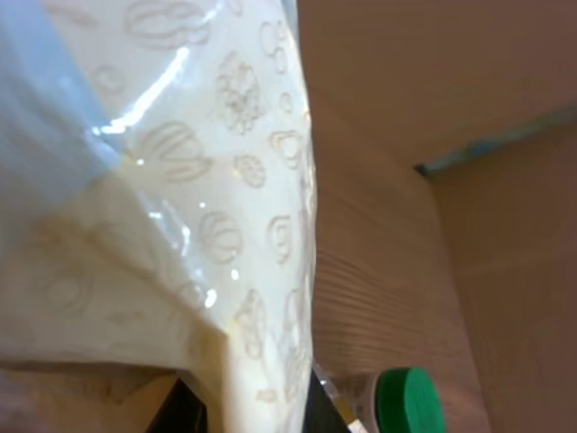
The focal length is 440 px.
Of point <515, 378> and point <533, 38>, the camera is closer to point <533, 38>.
Taking depth into account, point <533, 38> and point <515, 378> are 18in apart.
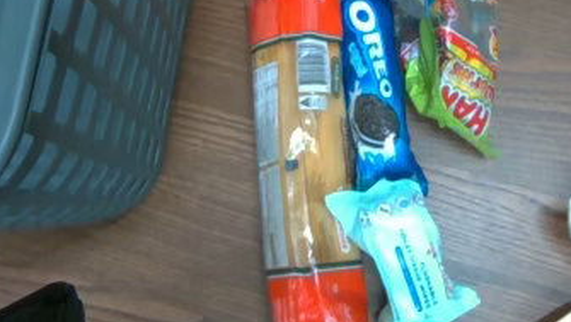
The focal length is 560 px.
Of point <544, 230> and point <217, 26>, the camera is closer to point <544, 230>.
Taking depth into account, point <544, 230> and point <348, 126> are 7in apart.
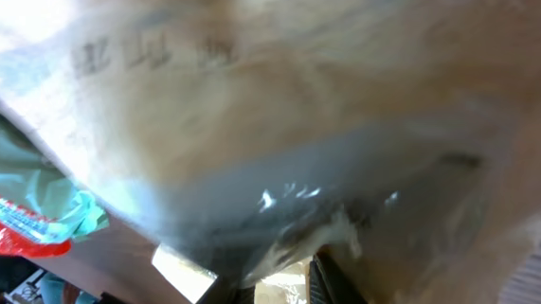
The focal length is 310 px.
Of point <457, 141> and point <304, 161>, the camera is closer to point <457, 141>.
Taking depth into account, point <45, 217> and point <459, 79> are 8in apart.
